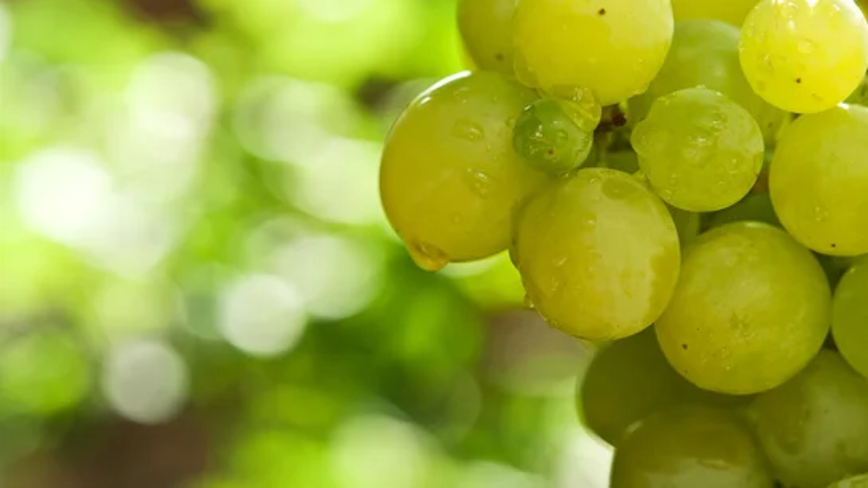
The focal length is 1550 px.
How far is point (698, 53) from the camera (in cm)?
15.6
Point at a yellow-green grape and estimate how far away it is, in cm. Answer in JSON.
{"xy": [457, 169], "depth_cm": 15.1}
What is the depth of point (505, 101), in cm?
15.4
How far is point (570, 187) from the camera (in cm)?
14.8
